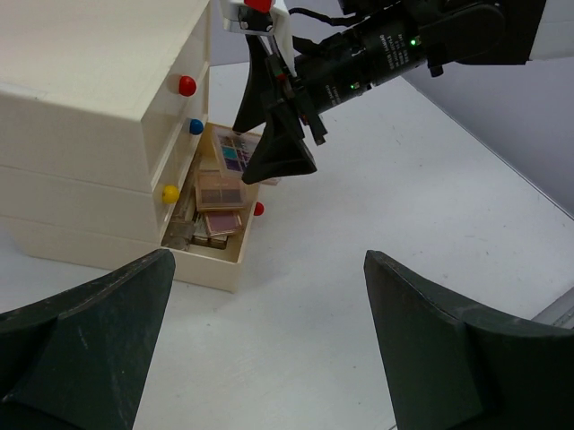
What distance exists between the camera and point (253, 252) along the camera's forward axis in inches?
18.75

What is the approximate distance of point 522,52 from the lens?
254mm

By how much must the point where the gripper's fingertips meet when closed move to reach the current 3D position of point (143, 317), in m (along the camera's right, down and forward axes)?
(-0.041, 0.017, -0.030)

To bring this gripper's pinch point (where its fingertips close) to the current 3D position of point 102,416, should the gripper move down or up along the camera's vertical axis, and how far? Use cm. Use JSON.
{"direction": "down", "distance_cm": 3.7}

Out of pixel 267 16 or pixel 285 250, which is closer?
pixel 267 16

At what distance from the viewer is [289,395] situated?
37.4 centimetres

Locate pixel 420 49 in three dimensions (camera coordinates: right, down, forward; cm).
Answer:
(11.4, -13.8, 28.5)

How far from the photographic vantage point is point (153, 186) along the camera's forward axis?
305 millimetres

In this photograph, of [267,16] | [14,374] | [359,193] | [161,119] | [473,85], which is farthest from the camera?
[473,85]

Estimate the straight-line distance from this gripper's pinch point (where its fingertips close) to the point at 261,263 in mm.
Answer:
322

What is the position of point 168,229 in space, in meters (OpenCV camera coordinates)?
(-0.142, 0.014, 0.445)

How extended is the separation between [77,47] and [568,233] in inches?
29.99

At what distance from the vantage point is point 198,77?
0.409 metres

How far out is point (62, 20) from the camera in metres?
0.306

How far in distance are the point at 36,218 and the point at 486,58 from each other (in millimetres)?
428

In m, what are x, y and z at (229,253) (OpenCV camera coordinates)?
(-0.067, 0.047, 0.464)

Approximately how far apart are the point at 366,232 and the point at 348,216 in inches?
1.47

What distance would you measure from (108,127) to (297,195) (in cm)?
33.8

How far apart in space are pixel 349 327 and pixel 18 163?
38.1 cm

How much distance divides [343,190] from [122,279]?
1.636 ft

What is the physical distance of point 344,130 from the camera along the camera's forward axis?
67.7 centimetres

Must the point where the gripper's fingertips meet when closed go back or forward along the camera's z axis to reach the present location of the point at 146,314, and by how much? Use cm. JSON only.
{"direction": "back", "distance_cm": 2.7}

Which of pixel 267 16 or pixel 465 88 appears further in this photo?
pixel 465 88

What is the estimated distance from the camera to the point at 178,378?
36.6cm

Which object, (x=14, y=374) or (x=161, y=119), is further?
(x=161, y=119)

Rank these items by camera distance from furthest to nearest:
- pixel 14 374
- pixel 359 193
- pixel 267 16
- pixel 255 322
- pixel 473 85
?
1. pixel 473 85
2. pixel 359 193
3. pixel 255 322
4. pixel 267 16
5. pixel 14 374

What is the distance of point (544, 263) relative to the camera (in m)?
0.555
